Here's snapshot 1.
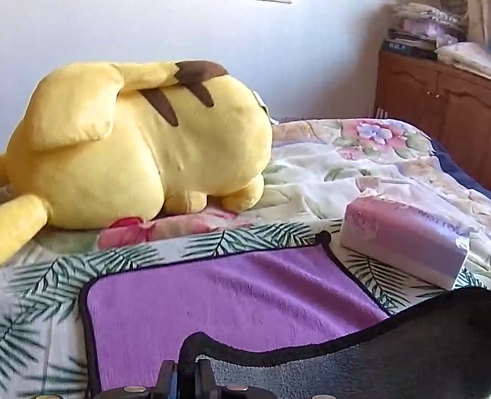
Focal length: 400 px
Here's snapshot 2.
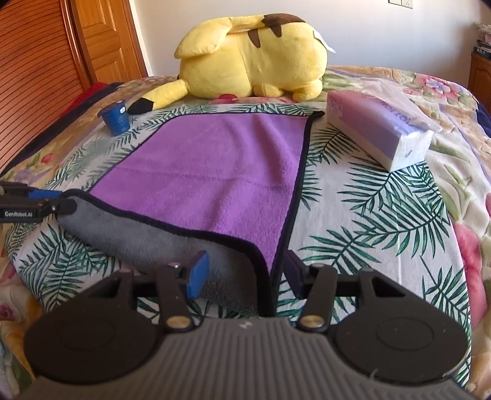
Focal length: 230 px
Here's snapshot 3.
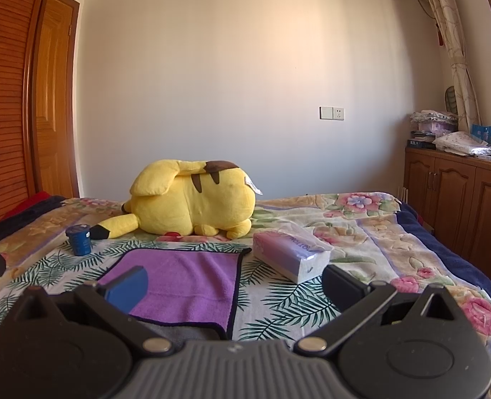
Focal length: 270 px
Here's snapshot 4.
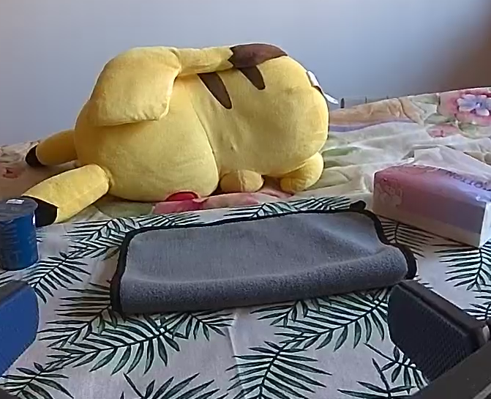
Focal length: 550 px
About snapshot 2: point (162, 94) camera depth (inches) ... 19
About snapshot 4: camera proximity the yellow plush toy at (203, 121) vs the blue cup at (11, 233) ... blue cup
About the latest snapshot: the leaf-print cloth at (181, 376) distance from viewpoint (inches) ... 16
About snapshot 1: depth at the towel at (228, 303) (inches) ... 14
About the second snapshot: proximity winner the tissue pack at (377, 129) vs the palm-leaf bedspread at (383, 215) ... palm-leaf bedspread
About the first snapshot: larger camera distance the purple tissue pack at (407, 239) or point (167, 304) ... purple tissue pack at (407, 239)
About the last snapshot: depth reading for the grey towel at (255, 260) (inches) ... 22
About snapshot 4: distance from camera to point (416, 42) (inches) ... 72
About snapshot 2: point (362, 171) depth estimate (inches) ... 10
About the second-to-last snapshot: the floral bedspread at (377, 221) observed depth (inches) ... 32
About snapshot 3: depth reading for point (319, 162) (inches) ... 68
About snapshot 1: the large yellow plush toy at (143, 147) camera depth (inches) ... 20
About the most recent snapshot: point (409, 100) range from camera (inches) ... 45
